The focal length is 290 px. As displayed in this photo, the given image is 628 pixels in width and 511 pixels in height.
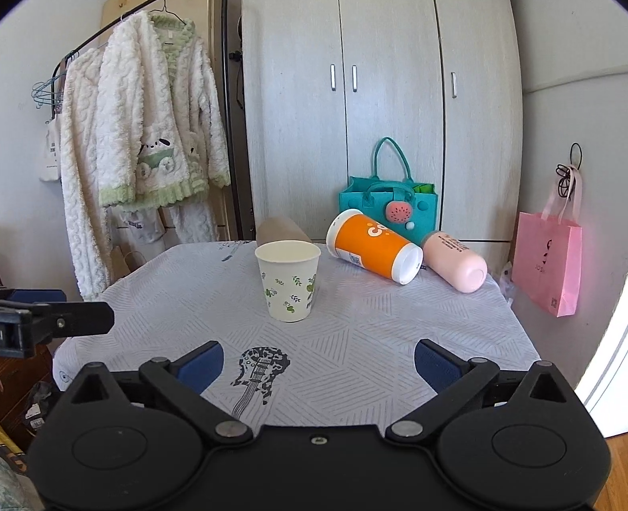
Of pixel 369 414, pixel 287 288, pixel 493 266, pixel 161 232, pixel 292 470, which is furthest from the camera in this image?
pixel 161 232

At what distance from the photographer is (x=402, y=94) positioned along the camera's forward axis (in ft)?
2.92

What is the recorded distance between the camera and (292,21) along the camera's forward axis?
2.672 ft

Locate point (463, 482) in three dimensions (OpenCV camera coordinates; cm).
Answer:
(2.5, 3.7, 3.4)

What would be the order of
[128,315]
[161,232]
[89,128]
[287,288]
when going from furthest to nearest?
[161,232], [89,128], [128,315], [287,288]

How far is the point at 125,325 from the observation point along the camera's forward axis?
0.33m

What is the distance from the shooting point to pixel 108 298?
36.0cm

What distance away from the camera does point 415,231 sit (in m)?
0.87

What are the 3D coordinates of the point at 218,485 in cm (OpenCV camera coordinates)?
(-1.7, 3.9, 3.8)

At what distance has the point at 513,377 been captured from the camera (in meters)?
0.07

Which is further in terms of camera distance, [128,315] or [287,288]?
[128,315]

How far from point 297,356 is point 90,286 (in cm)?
90.4

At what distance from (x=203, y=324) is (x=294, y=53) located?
95.5 cm

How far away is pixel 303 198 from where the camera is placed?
106.5 centimetres

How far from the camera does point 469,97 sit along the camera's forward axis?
2.826 ft

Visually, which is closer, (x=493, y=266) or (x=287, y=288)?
(x=287, y=288)

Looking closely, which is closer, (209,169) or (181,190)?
(181,190)

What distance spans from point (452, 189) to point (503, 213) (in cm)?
25.9

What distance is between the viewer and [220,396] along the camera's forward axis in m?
0.23

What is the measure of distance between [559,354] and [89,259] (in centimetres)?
156.2

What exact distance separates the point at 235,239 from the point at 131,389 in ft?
4.28

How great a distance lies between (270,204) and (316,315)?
795 millimetres

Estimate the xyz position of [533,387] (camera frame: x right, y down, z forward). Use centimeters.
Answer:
(6.1, 3.5, 5.9)
